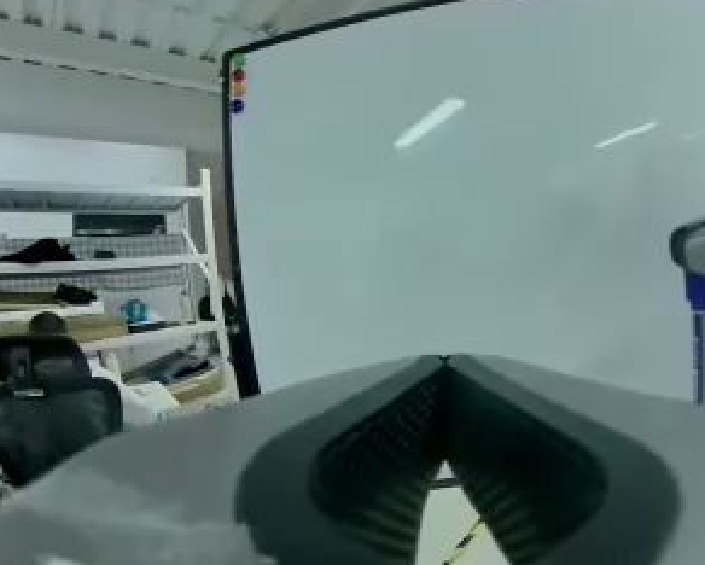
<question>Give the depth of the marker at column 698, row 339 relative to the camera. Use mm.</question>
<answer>185 mm.</answer>
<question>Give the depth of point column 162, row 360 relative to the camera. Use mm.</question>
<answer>2345 mm.</answer>
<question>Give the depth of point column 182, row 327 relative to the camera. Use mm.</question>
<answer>2213 mm.</answer>
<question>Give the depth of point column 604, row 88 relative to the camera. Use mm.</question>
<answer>468 mm.</answer>
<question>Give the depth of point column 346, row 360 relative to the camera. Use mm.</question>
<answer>648 mm.</answer>
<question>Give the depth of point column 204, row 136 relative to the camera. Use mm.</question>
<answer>2854 mm.</answer>
